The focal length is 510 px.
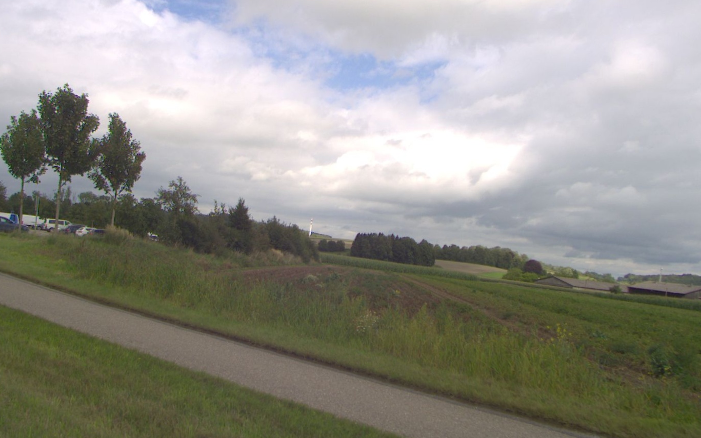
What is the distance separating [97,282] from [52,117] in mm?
11746

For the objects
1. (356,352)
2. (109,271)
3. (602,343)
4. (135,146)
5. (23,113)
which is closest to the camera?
(356,352)

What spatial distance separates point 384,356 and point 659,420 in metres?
4.01

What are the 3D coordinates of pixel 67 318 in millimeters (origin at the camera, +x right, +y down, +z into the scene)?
(-5159, 1736, 8674)

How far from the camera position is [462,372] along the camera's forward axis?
8495 millimetres

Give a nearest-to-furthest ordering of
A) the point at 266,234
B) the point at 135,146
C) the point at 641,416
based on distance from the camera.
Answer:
the point at 641,416 → the point at 135,146 → the point at 266,234

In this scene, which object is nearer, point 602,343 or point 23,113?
point 602,343

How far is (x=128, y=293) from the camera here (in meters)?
12.7

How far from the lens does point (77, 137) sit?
2229 centimetres

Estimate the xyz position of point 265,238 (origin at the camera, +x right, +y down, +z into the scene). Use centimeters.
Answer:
(-1180, 267, 6911)

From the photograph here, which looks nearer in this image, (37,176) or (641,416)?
(641,416)

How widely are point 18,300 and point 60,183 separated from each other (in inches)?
566

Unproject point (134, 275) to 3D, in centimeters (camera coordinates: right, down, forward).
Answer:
(-602, 151, 1354)

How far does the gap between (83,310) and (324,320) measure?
5.01 m

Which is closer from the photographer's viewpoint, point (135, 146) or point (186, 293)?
point (186, 293)

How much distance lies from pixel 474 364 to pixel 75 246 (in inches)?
718

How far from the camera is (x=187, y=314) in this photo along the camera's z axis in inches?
418

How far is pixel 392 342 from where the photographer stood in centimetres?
924

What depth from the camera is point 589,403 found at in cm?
735

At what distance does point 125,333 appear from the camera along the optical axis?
8073 millimetres

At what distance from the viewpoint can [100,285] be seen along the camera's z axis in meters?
13.4

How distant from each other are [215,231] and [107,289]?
31.3m

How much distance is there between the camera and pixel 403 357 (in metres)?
8.82
